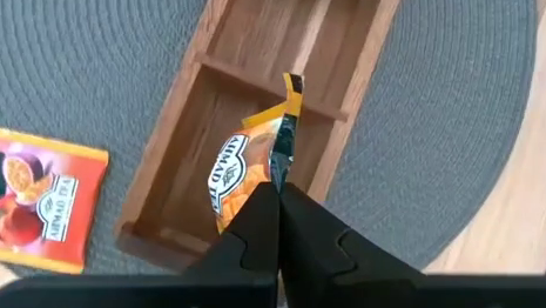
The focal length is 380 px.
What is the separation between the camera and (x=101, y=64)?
0.640ft

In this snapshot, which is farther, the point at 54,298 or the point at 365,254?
the point at 365,254

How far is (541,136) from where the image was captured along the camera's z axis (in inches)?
9.61

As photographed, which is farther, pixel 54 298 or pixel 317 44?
pixel 317 44

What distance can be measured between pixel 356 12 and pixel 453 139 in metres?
0.096

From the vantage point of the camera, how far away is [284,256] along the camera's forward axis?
0.287ft

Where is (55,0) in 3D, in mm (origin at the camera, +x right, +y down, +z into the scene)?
(-117, -82, 191)

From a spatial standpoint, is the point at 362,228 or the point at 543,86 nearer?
the point at 362,228

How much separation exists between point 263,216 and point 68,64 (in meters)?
0.165

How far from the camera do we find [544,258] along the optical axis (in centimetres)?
24.6

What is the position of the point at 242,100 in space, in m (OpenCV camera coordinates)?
(-0.016, -0.028, 0.200)

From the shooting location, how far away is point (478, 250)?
0.779 feet

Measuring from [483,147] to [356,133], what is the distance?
8.0cm

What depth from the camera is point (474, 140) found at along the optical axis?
0.235 metres

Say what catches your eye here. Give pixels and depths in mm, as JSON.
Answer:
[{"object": "red-orange sachet", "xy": [20, 198], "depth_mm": 184}, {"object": "orange-yellow tea sachet", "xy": [249, 166], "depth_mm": 126}]

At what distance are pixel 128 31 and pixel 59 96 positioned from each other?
51mm

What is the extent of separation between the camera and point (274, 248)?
6.9cm

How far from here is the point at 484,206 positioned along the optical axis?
0.238 metres
